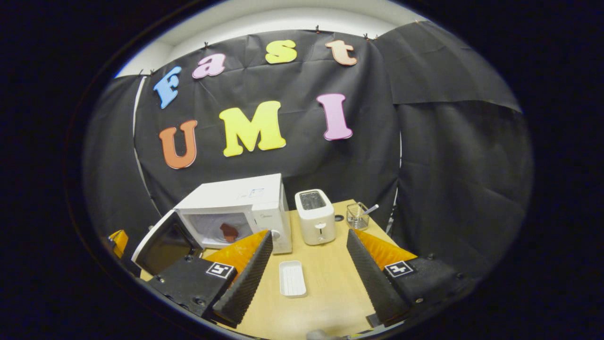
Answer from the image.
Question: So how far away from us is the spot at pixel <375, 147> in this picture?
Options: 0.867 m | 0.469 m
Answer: 0.867 m

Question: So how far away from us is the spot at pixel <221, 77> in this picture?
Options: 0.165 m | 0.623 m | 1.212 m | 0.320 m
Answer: 0.623 m

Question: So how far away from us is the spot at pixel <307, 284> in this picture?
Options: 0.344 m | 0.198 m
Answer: 0.344 m

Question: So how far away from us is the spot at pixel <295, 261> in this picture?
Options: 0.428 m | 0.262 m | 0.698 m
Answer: 0.428 m

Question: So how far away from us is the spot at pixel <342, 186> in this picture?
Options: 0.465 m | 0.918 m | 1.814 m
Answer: 0.918 m

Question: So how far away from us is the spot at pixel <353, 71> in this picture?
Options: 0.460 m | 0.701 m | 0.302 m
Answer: 0.701 m

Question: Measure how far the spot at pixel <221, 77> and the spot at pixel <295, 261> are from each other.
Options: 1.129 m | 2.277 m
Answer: 1.129 m

